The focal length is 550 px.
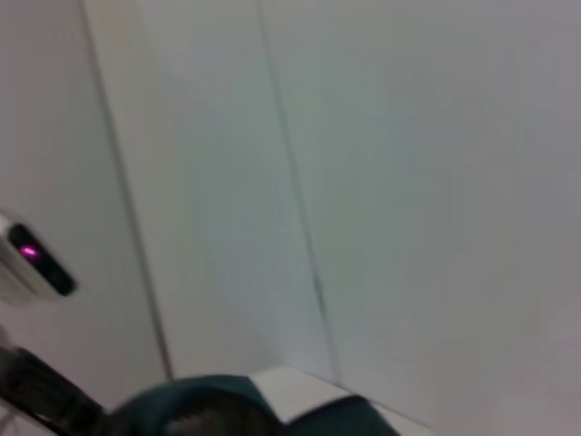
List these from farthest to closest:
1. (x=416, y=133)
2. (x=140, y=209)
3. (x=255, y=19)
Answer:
(x=140, y=209) → (x=255, y=19) → (x=416, y=133)

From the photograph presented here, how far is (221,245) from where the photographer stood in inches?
34.21

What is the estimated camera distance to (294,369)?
747mm

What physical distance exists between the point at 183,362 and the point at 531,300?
973 millimetres

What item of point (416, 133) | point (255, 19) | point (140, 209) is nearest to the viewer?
point (416, 133)

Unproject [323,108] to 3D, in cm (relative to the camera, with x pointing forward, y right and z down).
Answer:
(53.4, 2.7, -10.9)

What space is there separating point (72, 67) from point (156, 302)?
59.9 centimetres

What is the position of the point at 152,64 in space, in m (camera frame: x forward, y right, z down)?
(0.922, -0.239, -0.261)

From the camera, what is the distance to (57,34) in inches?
51.16

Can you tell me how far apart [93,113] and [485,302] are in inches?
45.19

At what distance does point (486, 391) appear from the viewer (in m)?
0.46

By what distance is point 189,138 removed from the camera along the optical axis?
0.87 m

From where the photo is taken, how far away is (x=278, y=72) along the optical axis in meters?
0.59

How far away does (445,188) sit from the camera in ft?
1.43

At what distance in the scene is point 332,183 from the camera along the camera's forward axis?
0.56 m

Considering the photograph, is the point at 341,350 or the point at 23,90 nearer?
the point at 341,350

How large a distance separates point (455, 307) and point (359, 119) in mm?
184

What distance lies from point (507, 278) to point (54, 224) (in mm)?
1167

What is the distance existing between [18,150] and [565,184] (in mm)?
1243

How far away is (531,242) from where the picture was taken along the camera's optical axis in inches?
15.25

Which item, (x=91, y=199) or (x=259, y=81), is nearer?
(x=259, y=81)

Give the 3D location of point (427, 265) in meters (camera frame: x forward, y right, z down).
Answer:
(0.477, 0.113, 0.039)

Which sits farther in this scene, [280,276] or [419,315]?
[280,276]
